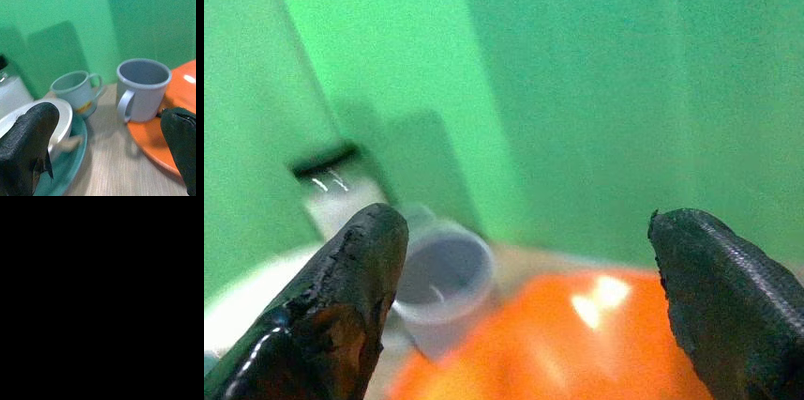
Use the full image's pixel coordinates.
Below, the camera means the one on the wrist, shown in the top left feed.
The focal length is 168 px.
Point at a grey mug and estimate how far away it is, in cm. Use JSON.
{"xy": [143, 87], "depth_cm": 22.4}
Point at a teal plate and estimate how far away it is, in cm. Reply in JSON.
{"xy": [71, 163], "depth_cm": 23.9}
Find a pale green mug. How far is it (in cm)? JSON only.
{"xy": [79, 91], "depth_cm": 31.8}
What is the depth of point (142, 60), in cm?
28.6
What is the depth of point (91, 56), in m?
0.396
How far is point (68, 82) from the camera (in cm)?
38.2
